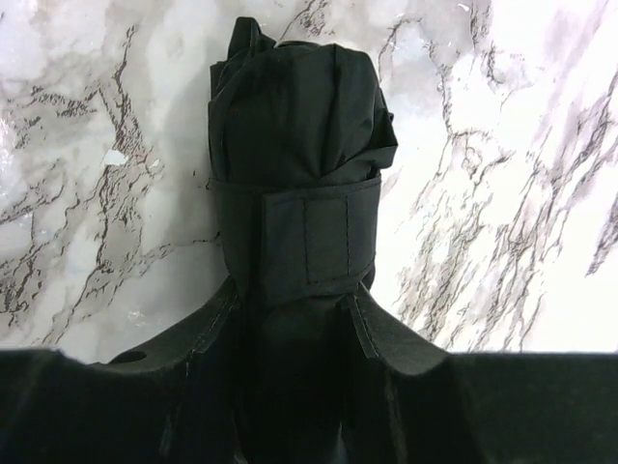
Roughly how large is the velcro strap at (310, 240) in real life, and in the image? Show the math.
Physical span ≈ 4.8 cm
Edges: (222, 243), (374, 239)
Span in the image = sqrt((374 - 222)^2 + (243 - 239)^2) = 152 px
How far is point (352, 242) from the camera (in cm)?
11.4
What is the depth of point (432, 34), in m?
0.17
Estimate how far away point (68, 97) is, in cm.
12.4
